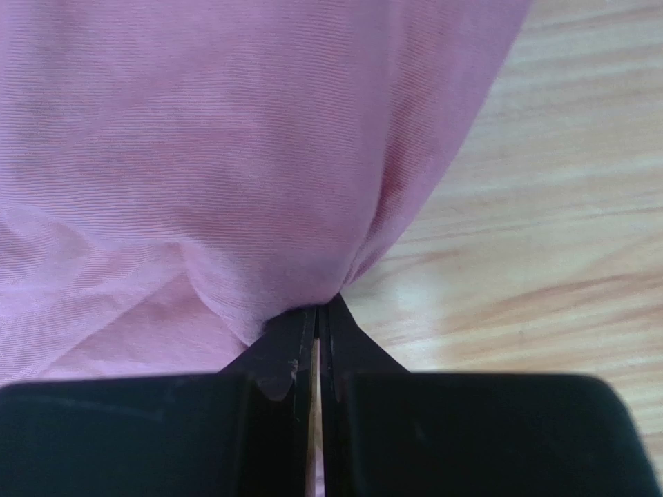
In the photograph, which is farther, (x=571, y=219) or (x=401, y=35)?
(x=571, y=219)

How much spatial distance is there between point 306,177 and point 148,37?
52mm

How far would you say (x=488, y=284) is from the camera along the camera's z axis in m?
0.15

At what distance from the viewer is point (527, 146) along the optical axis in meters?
0.13

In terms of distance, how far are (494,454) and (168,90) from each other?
0.371 ft

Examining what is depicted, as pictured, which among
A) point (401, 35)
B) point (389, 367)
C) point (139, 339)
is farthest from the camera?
point (139, 339)

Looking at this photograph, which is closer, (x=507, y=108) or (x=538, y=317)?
(x=507, y=108)

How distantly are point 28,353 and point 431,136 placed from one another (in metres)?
0.16

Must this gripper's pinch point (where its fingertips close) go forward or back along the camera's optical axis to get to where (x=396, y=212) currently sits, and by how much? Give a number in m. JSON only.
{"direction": "back", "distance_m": 0.020}

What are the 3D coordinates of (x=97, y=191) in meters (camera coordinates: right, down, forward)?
(-0.065, -0.016, 0.121)

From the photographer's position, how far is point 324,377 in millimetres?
80

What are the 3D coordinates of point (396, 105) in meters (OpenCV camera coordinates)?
(0.017, -0.037, 0.116)

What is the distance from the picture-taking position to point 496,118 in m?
0.12

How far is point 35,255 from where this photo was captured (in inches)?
5.26

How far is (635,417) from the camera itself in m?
0.19

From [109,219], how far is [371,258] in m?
0.08

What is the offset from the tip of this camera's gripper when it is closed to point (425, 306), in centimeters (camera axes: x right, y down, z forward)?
(3.7, 0.4, 0.7)

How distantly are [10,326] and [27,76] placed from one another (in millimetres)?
88

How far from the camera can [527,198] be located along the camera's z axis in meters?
0.14

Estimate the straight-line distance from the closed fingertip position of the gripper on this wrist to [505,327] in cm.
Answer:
7.0

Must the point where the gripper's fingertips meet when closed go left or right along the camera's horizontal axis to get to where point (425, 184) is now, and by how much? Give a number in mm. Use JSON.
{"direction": "right", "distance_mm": 31}

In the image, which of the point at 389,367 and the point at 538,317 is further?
the point at 538,317

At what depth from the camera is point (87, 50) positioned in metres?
0.11

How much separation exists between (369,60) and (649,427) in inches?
7.79

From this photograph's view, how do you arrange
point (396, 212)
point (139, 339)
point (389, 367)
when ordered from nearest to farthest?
point (389, 367) → point (396, 212) → point (139, 339)

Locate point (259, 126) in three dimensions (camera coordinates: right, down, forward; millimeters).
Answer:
(-19, -32, 117)

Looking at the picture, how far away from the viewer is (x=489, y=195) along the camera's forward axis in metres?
0.13
